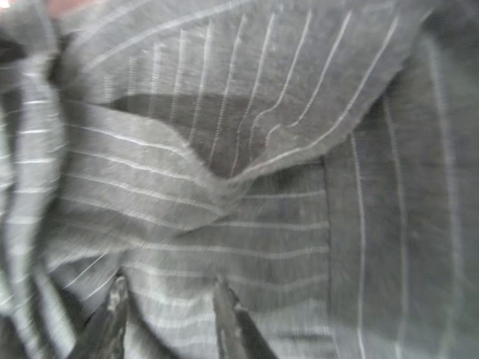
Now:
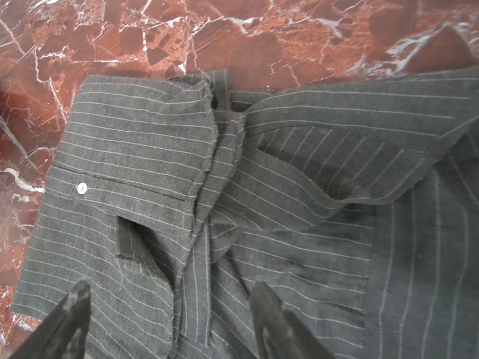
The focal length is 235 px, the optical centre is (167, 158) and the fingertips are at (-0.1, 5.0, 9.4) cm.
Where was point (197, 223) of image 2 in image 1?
[14, 285]
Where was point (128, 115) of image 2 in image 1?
out of view
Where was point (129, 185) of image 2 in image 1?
out of view
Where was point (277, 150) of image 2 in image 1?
[147, 96]
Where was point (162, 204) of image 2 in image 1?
out of view
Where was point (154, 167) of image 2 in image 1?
out of view
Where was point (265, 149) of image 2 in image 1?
[128, 103]
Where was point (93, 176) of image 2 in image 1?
out of view
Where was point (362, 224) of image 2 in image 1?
[302, 189]
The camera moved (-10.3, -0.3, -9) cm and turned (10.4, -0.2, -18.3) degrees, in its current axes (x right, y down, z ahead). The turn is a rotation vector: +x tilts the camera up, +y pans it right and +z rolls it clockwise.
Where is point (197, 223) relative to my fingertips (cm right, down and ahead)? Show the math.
Match in image 1: (14, 285)
Lens distortion: small
Without the rotation = (14, 285) rotated by (-10.4, 0.2, 18.3) degrees = (-43, 282)
Disparity in x = -43 - 197 = -240 px
Pixels from centre = -43 - 167 = -210 px
Depth = (focal length * move right - pixels from centre * move ahead) / disparity = (235 * (-10.3) - (-210) * (-9)) / (-240) = (-2420.5 - 1890) / (-240) = -4310.5 / (-240) = 18.0 cm
Right of the camera ≈ 2.3 cm
Down from the camera ≈ 4.7 cm
Offset = (right, down, depth) - fingertips = (2.3, 4.7, 18.0) - (-0.1, 5.0, 9.4) = (2.4, -0.3, 8.6) cm
Between the fingers? no
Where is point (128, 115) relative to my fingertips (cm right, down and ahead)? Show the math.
Match in image 1: out of view, so can't triangulate
Depth by eye ≈ 23.6 cm
Right of the camera ≈ -3.9 cm
Down from the camera ≈ -4.0 cm
Offset = (right, down, depth) - fingertips = (-3.9, -4.0, 23.6) - (-0.1, 5.0, 9.4) = (-3.8, -9.0, 14.2) cm
Between the fingers? no
